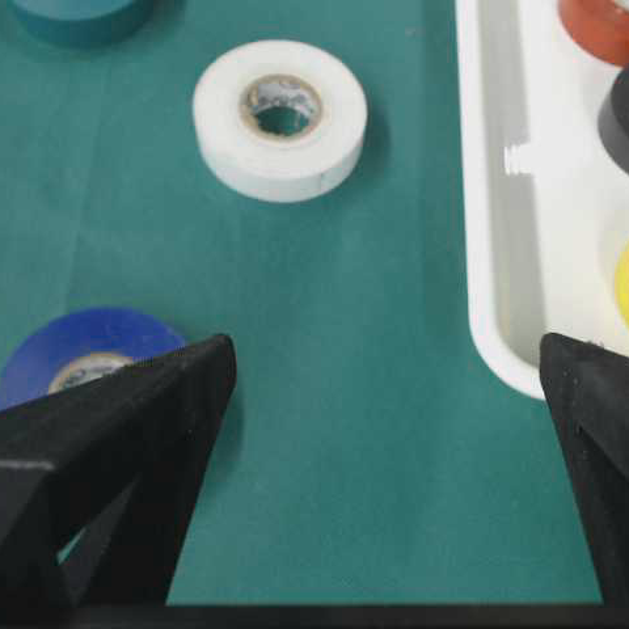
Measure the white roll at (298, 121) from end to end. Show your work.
True size ≈ 7.4 cm
Edges: (194, 121), (366, 121)
Apparent size = 366 - 194 = 172 px
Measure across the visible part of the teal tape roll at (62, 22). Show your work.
True size ≈ 5.2 cm
Edges: (24, 23), (142, 23)
Apparent size = 142 - 24 = 118 px
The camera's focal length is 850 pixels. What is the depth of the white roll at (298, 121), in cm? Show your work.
Distance = focal length · true size / apparent size = 850 · 7.4 / 172 = 36.6 cm
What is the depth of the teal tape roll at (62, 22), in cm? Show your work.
Distance = focal length · true size / apparent size = 850 · 5.2 / 118 = 37.5 cm
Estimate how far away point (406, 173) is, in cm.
38.7
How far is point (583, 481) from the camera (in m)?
0.132
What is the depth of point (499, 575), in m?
0.316
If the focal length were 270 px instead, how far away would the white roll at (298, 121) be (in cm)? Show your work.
Distance = focal length · true size / apparent size = 270 · 7.4 / 172 = 11.6 cm
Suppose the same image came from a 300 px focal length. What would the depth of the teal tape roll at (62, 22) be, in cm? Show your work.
Distance = focal length · true size / apparent size = 300 · 5.2 / 118 = 13.2 cm
